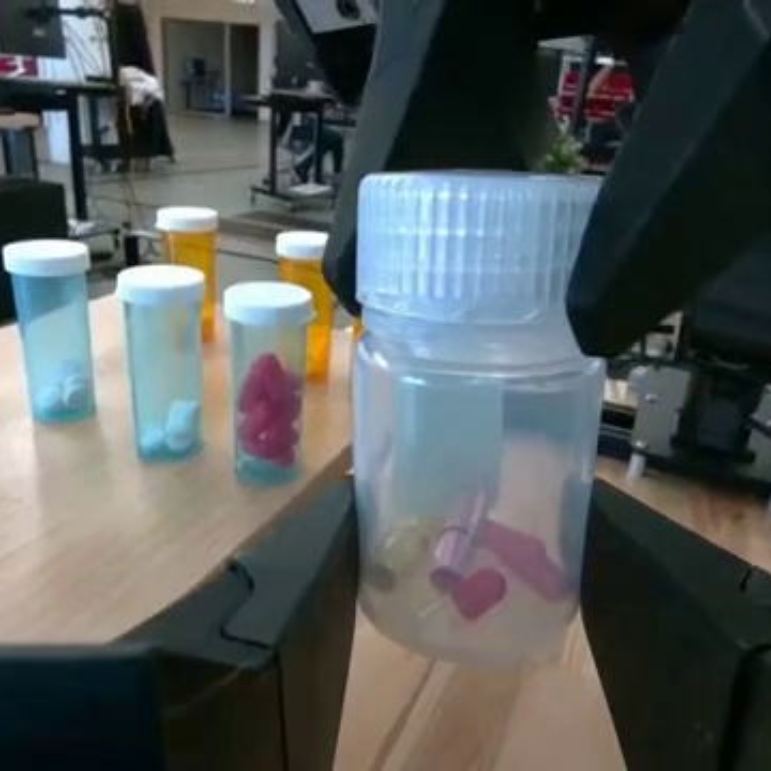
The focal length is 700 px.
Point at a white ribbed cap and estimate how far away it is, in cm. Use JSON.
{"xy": [467, 234], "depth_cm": 8.0}
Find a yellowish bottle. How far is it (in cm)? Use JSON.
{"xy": [187, 223], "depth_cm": 31.6}
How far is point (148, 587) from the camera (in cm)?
17.6
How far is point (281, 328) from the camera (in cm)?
20.9
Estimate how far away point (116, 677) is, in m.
0.03
